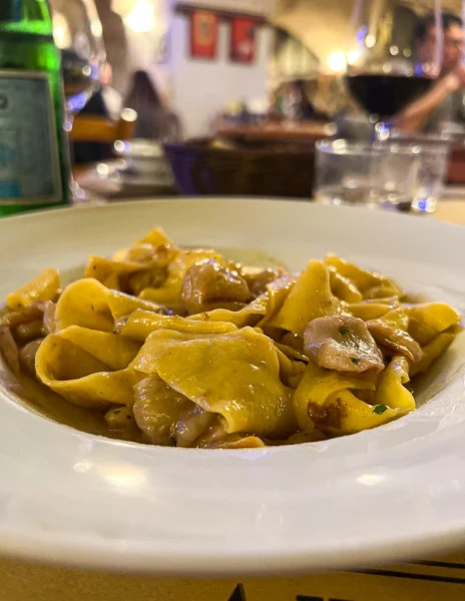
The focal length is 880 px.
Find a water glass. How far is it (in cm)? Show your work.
Position in the image: (381, 174)
Opposite edges: (316, 171), (444, 176)
Apparent size = sqrt((444 - 316)^2 + (176 - 171)^2) = 128 px
Actual size ≈ 12.0 cm
Distance = focal length * actual size / apparent size = 880 * 12.0 / 128 = 82.5 cm
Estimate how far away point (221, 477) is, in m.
0.43
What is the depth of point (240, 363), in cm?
50.5
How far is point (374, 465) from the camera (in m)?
0.43
